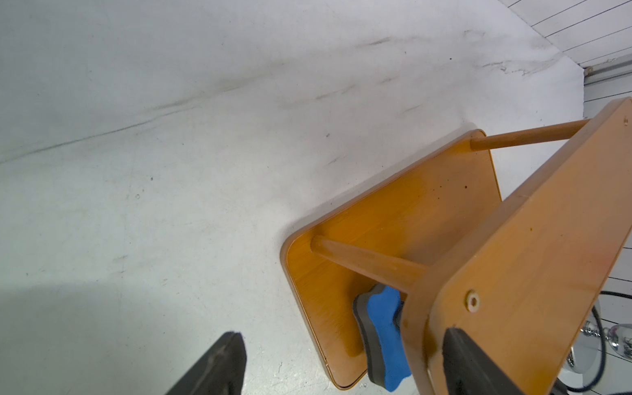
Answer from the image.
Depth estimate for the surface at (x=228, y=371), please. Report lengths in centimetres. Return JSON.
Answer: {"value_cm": 8.7}
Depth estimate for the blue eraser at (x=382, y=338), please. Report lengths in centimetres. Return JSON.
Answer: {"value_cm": 21.6}
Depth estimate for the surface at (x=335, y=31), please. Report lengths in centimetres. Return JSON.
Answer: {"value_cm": 24.3}
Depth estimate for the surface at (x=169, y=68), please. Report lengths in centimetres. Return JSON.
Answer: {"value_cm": 18.5}
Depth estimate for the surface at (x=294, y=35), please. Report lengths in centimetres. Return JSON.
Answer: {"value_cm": 22.4}
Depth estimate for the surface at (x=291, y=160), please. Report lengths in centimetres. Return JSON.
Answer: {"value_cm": 22.5}
